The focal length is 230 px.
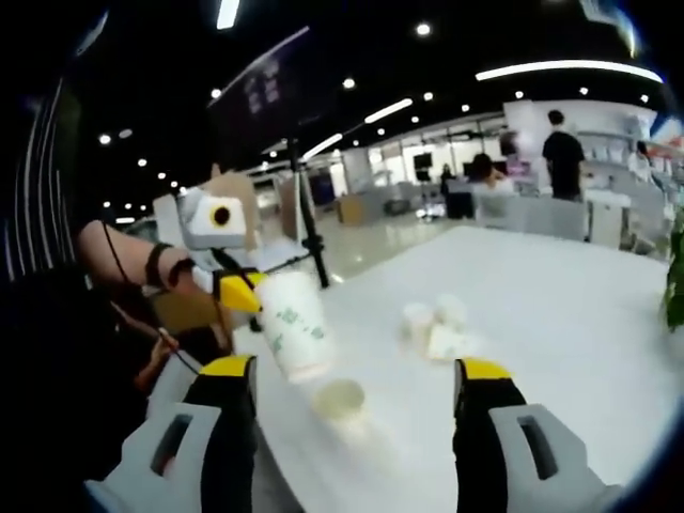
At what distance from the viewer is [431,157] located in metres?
4.313

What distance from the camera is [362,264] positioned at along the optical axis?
3.320 meters

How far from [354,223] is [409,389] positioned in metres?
5.359

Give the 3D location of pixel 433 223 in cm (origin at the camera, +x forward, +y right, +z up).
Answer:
(459.1, 168.7, 77.3)

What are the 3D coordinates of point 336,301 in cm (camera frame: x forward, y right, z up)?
(67.2, -5.4, -12.5)

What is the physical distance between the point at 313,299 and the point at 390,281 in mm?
552

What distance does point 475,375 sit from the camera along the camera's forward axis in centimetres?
8.3

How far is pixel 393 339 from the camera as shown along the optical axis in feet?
1.502

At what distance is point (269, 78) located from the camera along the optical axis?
51.4cm

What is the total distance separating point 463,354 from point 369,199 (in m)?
5.308

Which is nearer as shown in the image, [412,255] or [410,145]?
[412,255]

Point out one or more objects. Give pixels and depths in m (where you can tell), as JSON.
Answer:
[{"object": "single small cup", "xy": [339, 398], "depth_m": 0.246}, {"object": "loose cups", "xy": [436, 326], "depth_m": 0.366}, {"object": "table", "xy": [577, 320]}]

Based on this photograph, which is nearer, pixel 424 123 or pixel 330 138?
pixel 424 123

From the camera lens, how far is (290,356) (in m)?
0.166

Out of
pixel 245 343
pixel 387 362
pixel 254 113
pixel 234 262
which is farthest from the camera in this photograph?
pixel 254 113

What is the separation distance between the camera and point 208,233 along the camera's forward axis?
0.236 m

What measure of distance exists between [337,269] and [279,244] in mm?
2455

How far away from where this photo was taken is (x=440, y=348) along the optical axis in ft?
1.139
